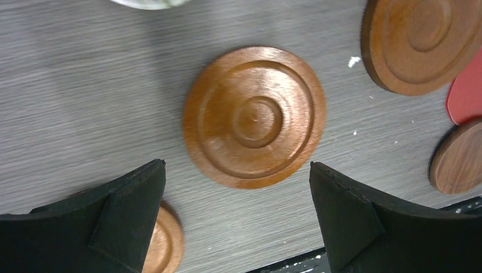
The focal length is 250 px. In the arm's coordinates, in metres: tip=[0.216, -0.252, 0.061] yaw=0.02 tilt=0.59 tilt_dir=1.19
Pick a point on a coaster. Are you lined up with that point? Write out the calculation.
Coaster: pixel (255, 109)
Where the gripper would land: (225, 146)
Offset right in the picture ≈ 0.023 m
Offset up in the picture ≈ 0.027 m
Picture right, in the arm's axes = (cos(yaw), sin(yaw)) = (cos(0.02), sin(0.02)) = (1.000, 0.020)
Picture up, in the arm's axes = (-sin(yaw), cos(yaw)) = (-0.020, 1.000)
Move = offset right × picture right + offset up × picture up = 0.023 × (1.000, 0.020) + 0.027 × (-0.020, 1.000) = (0.022, 0.027) m
Goal = tip + move = (0.216, -0.252) + (0.022, 0.027) = (0.238, -0.225) m
Length of the move = √(0.022² + 0.027²) = 0.035 m
Lined up (within 0.02 m)? 0.035 ≥ 0.02, so no
